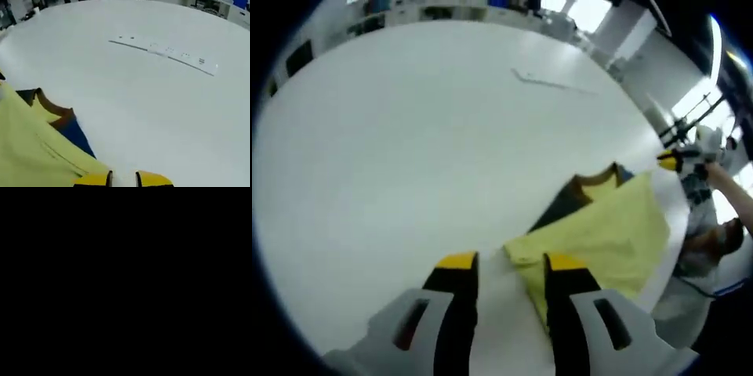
Q1. Checking: how far is the long pale strip near [166, 53] from my camera right now, in m? Tell me briefly.
A1. Maybe 0.325 m.

Q2. Based on this photo, what's the distance between the table near [212, 123] and pixel [153, 50], in m? Tell me briefly.
A2. About 0.221 m apart.

Q3. Depth estimate for the table near [212, 123], please. Report lengths in m. Tell me briefly.
A3. About 0.193 m from the camera.

Q4. So how far is pixel [209, 24] from the long pale strip near [166, 53], in m? Answer in a sentence.
A4. It's about 0.368 m.

Q5. How far back from the lens is pixel [161, 89], in m? Answer in a sentence.
A5. The depth is 0.249 m.

Q6. For my depth test, please say which of pixel [98, 44] and pixel [222, 24] is the farther object. Tell me briefly.
A6. pixel [222, 24]

